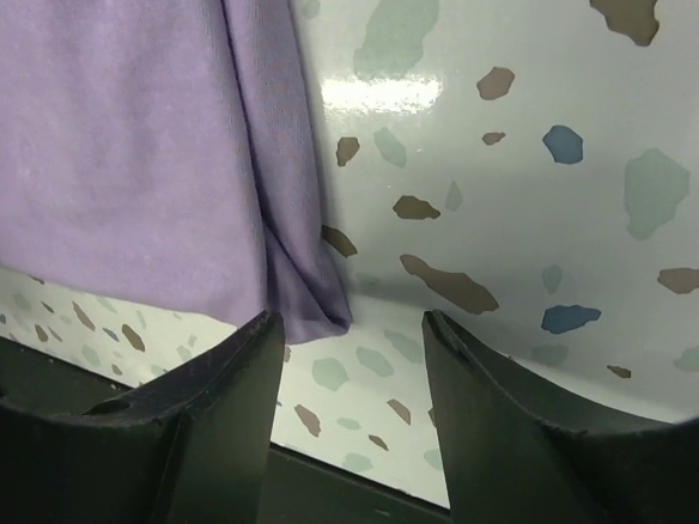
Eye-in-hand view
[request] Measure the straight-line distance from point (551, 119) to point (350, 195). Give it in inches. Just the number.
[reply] 2.3
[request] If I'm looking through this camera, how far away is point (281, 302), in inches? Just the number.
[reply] 6.4
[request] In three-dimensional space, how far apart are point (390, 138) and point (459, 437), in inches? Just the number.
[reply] 2.9
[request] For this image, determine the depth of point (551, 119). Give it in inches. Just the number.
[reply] 4.0
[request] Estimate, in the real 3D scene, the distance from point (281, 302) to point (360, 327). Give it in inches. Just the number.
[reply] 1.2
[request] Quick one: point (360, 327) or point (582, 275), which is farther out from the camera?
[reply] point (360, 327)
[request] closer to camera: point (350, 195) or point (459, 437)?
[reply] point (459, 437)
